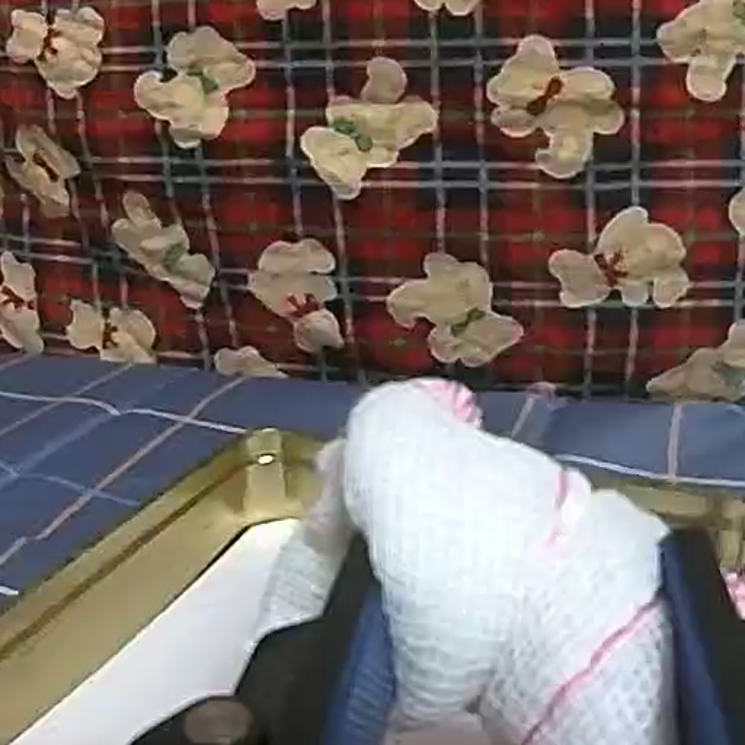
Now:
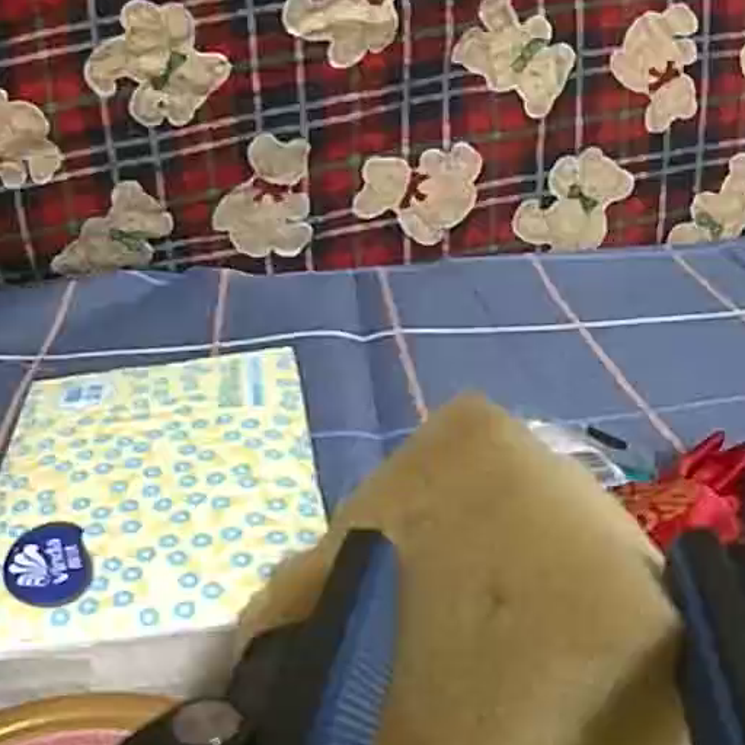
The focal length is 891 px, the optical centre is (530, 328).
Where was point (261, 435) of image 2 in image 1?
out of view
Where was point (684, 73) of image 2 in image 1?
out of view
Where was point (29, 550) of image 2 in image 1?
out of view
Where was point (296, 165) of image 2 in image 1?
out of view
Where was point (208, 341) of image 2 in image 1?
out of view
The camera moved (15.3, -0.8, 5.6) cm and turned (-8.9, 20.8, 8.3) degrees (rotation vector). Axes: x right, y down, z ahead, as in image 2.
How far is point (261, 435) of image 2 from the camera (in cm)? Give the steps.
Match in image 1: out of view, so can't triangulate
Depth ~ 22.9 cm
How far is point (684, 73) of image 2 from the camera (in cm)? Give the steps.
Match in image 1: out of view, so can't triangulate
Depth ~ 52.8 cm
